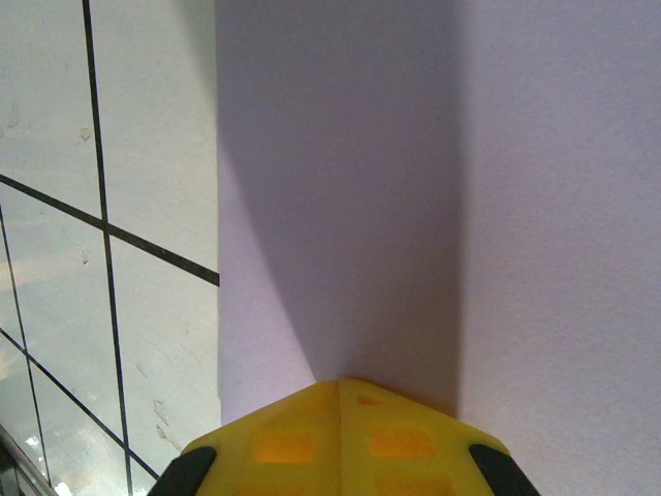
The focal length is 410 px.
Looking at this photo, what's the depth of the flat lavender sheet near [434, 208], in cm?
About 7.1 cm.
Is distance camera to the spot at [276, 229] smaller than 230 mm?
Yes.
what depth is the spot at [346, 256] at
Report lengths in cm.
About 8.4 cm.
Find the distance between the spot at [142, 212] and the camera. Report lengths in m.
About 0.124 m.
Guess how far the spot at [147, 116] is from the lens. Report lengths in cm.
About 11.2 cm.
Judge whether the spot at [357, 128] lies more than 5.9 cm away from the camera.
Yes.
